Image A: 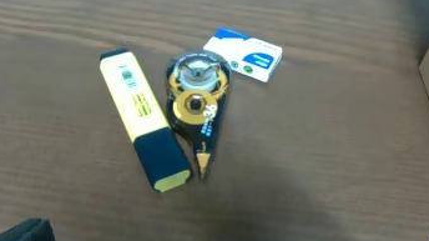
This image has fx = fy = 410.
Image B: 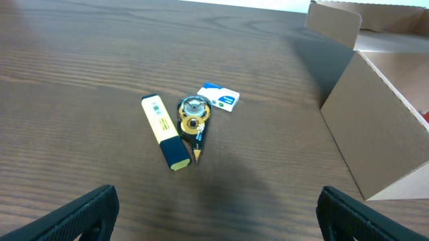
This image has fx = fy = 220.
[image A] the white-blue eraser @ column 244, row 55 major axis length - 55mm
